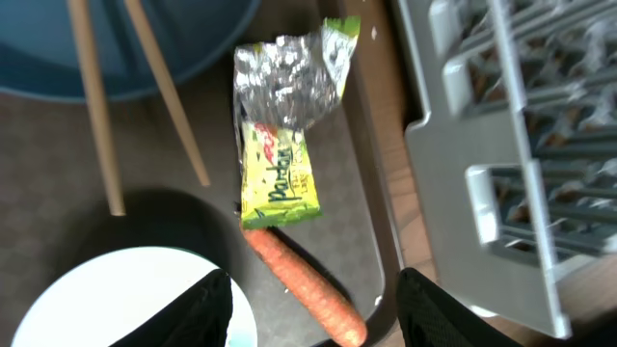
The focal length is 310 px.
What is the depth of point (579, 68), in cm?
29.8
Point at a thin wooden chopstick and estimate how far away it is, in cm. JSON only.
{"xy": [155, 58], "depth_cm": 15.8}
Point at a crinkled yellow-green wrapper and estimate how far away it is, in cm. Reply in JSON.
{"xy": [280, 192], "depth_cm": 22.0}
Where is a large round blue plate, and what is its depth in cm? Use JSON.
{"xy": [198, 25], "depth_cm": 20.2}
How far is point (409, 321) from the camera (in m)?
0.084
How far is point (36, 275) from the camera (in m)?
0.192
